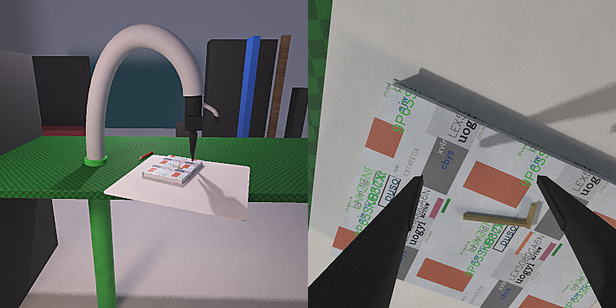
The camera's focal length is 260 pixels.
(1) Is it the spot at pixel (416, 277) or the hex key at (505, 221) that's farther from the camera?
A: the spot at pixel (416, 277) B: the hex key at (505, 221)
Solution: A
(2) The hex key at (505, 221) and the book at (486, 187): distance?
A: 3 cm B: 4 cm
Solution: A
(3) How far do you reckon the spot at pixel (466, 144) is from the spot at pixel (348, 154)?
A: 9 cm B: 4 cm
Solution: A
